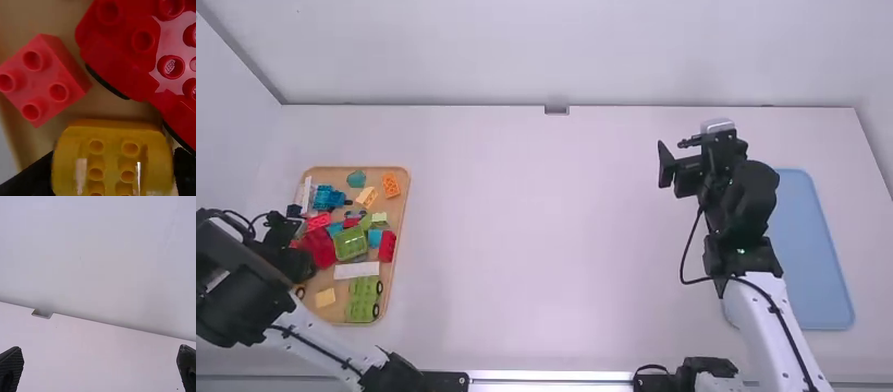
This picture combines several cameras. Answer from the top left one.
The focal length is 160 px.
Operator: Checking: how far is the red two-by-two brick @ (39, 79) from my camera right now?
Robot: Approximately 0.071 meters.
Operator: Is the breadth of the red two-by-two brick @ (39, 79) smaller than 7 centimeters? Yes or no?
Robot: Yes.
